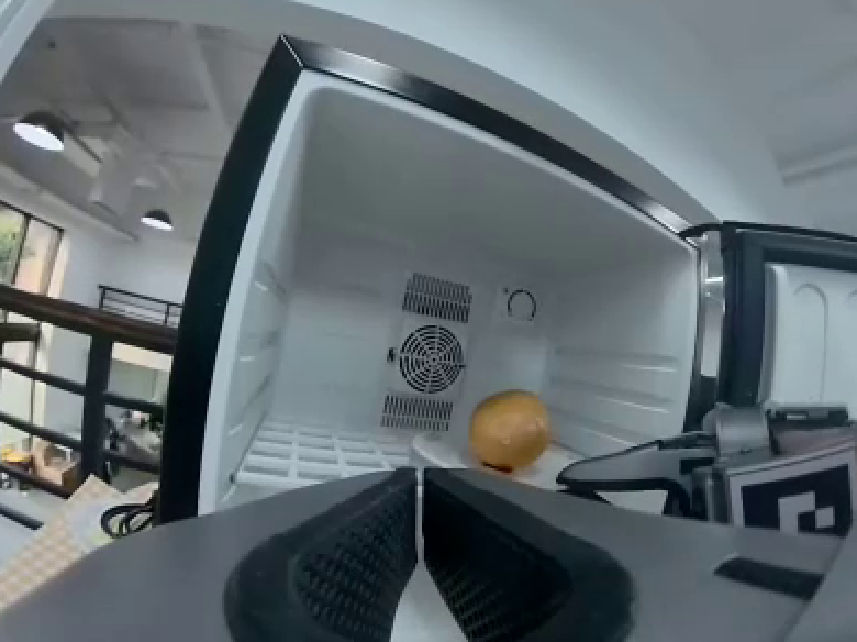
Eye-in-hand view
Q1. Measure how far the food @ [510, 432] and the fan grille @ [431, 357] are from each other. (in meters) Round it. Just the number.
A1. 0.16

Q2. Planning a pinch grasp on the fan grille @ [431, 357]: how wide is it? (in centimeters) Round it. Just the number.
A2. 8

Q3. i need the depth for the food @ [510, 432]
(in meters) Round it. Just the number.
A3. 0.26

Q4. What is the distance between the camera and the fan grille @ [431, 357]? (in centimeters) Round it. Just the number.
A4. 40

